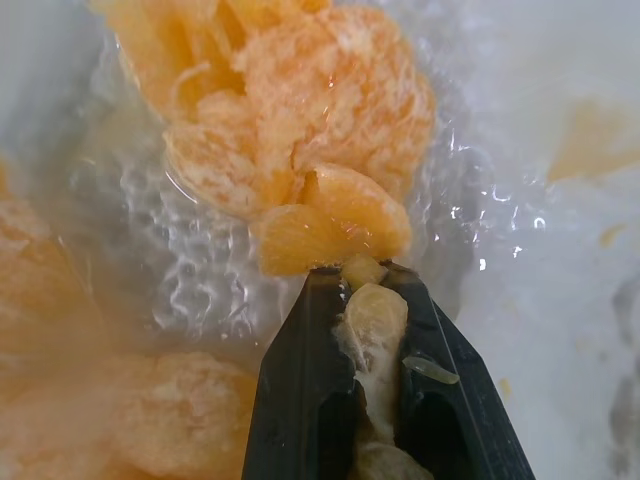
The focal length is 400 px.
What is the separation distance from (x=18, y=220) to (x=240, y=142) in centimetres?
5.5

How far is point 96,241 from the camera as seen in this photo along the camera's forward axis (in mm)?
101

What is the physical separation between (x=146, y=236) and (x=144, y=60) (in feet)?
0.13

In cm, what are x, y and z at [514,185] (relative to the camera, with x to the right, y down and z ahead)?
(5.9, -1.7, 11.7)

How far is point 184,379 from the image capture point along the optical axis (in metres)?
0.08

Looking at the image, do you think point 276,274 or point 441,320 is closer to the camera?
point 441,320

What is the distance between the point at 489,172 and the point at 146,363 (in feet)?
0.34

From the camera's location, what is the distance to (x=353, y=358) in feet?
0.20

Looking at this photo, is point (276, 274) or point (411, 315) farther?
point (276, 274)

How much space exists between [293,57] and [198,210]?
0.136 ft

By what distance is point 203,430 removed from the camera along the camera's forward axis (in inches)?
3.05

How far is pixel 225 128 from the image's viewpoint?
0.273ft

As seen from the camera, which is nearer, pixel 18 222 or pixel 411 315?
pixel 411 315

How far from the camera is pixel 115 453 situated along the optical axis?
0.246 feet

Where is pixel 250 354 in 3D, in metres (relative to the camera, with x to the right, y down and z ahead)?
(-0.016, 0.026, 0.091)

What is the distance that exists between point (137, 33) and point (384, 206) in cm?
6.3

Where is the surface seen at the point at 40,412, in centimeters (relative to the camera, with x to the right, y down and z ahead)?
(-5.4, 3.3, 7.6)

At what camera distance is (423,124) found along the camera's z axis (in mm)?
94

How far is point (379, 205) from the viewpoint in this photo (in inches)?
3.34

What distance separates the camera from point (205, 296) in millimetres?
95
